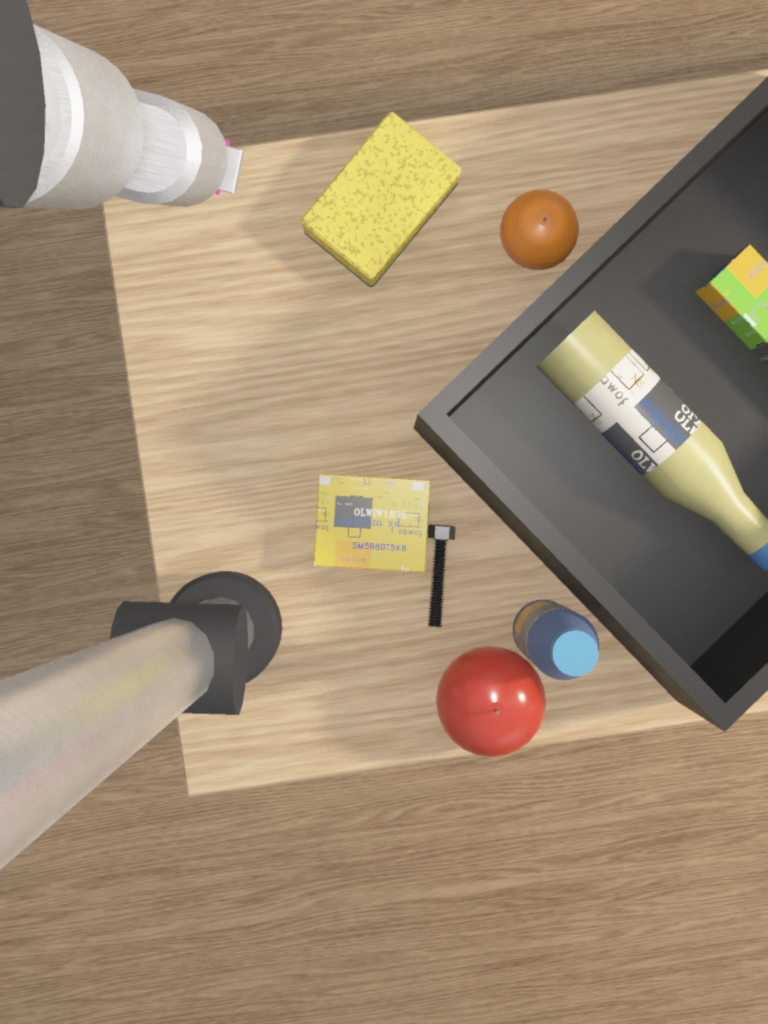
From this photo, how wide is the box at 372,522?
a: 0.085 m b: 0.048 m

a

